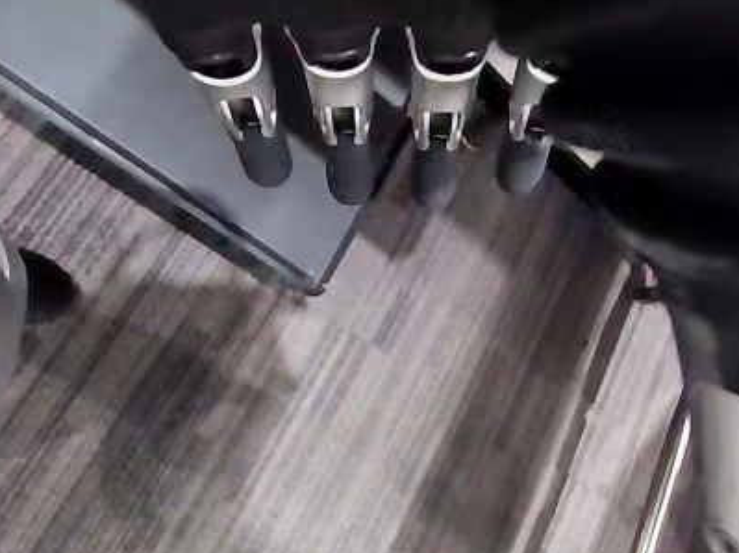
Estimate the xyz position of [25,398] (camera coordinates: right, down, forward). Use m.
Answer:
(-0.318, 0.115, 0.547)

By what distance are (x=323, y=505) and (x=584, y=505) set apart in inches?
16.00

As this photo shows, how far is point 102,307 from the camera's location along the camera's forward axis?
58.0 centimetres

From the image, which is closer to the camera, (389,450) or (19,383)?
(19,383)

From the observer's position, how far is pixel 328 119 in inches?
6.00

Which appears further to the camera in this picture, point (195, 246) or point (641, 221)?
point (195, 246)

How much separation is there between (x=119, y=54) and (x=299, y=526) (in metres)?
0.490

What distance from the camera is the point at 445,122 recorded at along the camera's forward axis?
5.83 inches

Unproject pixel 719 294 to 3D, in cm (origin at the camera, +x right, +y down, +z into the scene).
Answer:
(4.4, 0.2, 6.9)

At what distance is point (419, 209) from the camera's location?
2.407 feet

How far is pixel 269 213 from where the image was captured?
509mm

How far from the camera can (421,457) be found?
0.696 m

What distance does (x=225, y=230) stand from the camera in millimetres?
496

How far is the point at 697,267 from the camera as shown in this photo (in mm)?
68

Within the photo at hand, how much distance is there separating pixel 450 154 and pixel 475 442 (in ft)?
2.090

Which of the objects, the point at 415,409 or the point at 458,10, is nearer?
the point at 458,10

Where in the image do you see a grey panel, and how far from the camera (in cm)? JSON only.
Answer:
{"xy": [43, 52], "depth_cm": 45.4}

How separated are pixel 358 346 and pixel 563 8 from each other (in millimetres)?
631
